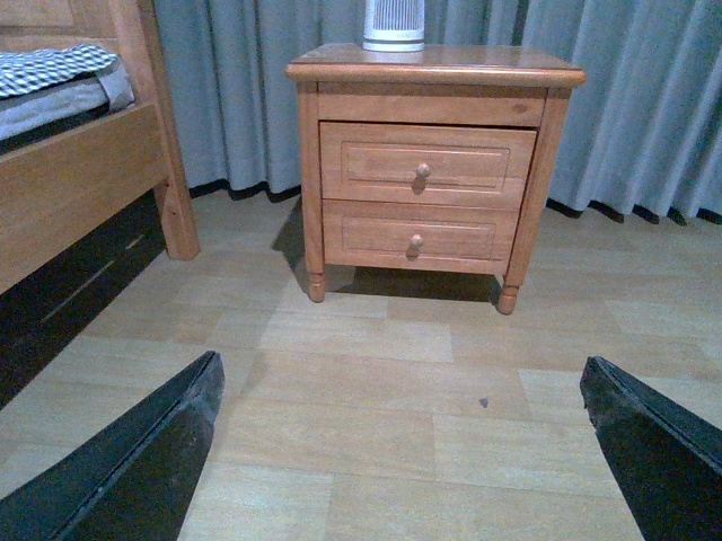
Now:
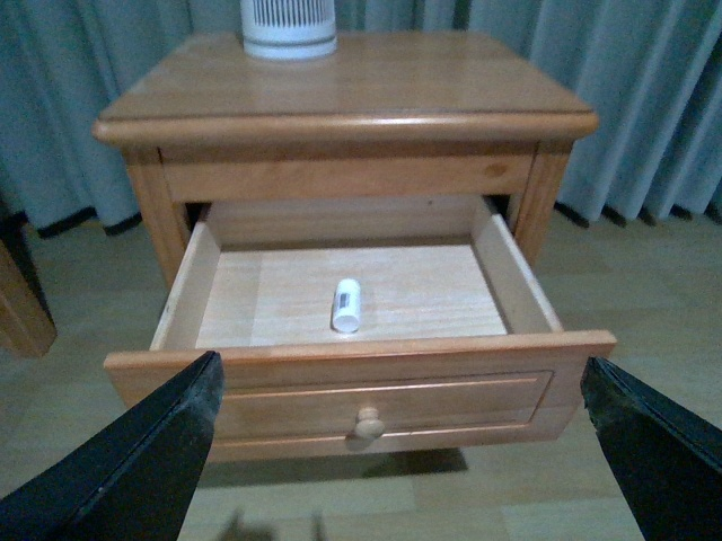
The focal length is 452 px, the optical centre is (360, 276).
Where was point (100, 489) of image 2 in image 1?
on the gripper
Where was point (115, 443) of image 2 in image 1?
on the gripper
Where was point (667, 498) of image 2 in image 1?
on the gripper
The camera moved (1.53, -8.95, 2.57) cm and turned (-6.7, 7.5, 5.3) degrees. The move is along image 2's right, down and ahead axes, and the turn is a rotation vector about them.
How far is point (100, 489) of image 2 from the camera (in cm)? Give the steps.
In image 1: it moves with the camera, so can't triangulate
Depth ≈ 6.1 cm
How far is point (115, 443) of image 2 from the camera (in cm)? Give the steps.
In image 1: it moves with the camera, so can't triangulate
Depth ≈ 6.9 cm
